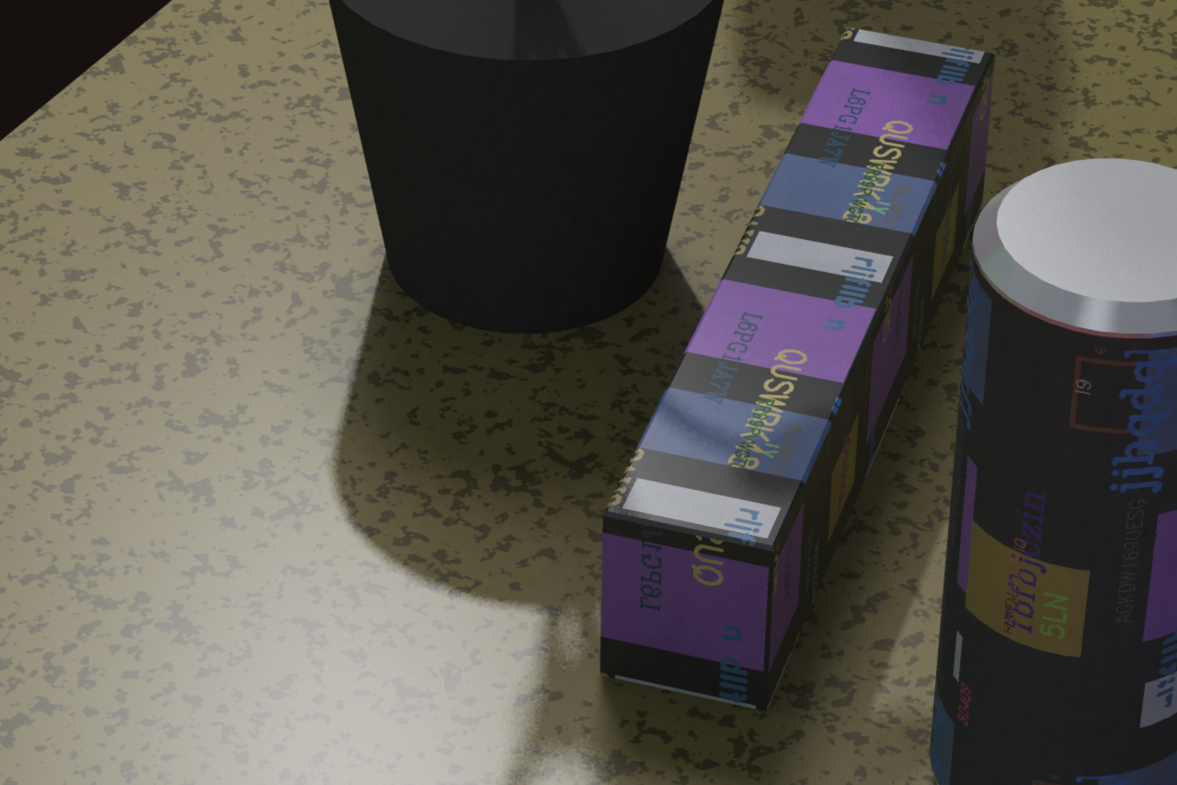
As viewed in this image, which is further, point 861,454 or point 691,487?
point 861,454

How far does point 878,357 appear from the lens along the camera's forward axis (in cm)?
89.9

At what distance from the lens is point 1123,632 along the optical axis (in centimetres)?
78.2

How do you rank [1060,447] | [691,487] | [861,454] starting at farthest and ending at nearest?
[861,454] → [691,487] → [1060,447]

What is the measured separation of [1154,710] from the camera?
2.615ft

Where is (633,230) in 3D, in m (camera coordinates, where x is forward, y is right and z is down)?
(0.944, 0.010, -0.036)

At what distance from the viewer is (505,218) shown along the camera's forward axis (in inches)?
36.54

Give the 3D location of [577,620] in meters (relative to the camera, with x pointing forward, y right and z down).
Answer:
(0.876, -0.002, 0.048)

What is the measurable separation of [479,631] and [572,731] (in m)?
0.036

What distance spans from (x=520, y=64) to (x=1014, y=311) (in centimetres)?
18.1

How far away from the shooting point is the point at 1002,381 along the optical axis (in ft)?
2.489

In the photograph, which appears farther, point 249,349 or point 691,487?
point 249,349

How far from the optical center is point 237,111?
1025 millimetres

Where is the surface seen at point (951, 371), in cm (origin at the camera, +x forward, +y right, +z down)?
(94.6, 8.2, -0.5)

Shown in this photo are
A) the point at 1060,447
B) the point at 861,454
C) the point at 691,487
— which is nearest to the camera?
the point at 1060,447

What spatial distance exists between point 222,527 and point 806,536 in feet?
0.424

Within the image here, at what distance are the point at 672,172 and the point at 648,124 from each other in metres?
0.026

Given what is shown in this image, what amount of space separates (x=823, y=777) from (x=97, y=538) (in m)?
0.168

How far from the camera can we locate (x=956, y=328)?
0.959 metres

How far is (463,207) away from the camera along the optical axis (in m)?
0.929

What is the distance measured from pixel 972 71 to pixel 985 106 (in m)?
0.012

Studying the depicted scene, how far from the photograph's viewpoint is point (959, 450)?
0.784 metres

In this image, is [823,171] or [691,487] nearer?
[691,487]
